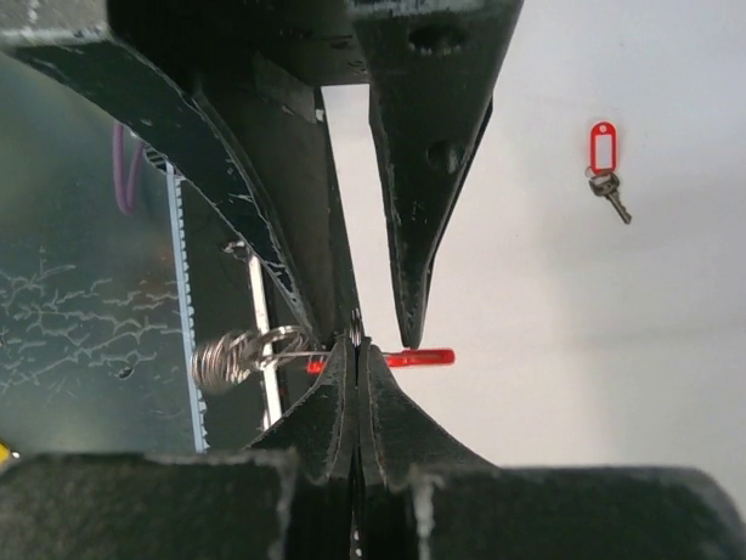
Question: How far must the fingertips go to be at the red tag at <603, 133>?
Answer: The fingertips are 424 mm from the red tag at <603, 133>.

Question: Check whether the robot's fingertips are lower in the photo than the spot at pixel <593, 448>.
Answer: No.

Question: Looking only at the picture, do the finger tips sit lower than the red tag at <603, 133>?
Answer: Yes.

